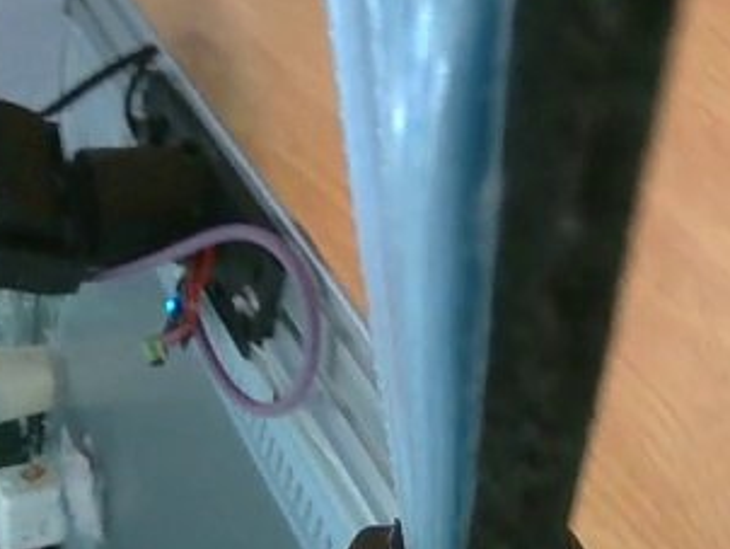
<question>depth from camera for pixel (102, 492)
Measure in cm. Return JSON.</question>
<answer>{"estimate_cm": 79.4}</answer>
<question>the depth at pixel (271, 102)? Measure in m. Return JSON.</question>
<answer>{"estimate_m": 0.455}</answer>
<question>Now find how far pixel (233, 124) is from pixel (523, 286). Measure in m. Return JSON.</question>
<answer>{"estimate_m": 0.449}</answer>
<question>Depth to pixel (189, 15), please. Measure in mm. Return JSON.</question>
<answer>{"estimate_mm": 542}</answer>
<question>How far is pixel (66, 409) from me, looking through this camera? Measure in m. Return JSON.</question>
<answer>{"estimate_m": 0.883}</answer>
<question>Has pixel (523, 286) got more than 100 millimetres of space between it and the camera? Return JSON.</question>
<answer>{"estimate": false}</answer>
